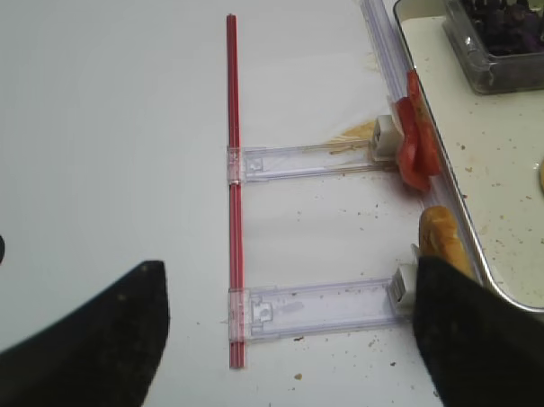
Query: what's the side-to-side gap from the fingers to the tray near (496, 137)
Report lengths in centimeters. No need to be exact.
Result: 19 centimeters right
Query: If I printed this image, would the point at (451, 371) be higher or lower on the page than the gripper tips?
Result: lower
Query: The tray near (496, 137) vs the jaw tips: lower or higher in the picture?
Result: higher
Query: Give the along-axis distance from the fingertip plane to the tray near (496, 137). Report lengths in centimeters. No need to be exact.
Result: 29 centimeters
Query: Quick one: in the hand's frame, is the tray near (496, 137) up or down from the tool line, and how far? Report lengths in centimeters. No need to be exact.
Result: 3 centimeters down
